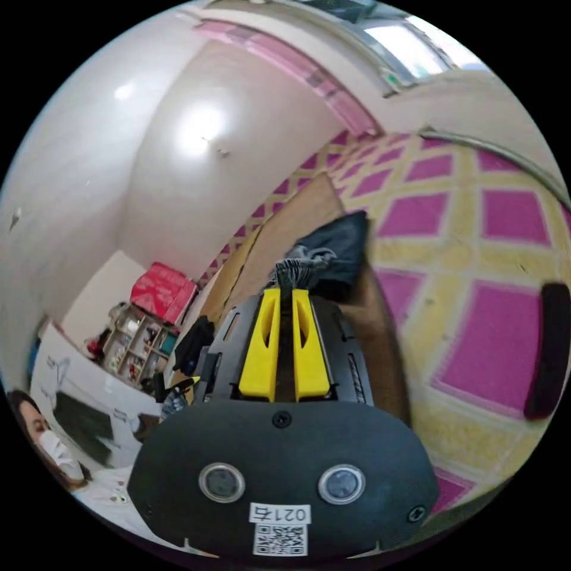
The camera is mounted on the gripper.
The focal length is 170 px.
| estimated 3D distance, pixel (339, 185) to pixel (182, 225) (feet) | 6.8 |
| point-to-point distance pixel (327, 193)–pixel (257, 205) (feet) | 3.5 |
| pixel (182, 225) vs pixel (339, 185) farther | pixel (182, 225) |
| pixel (257, 222) camera depth (feet) | 5.9 |
| range to pixel (180, 199) (feet) | 5.4 |
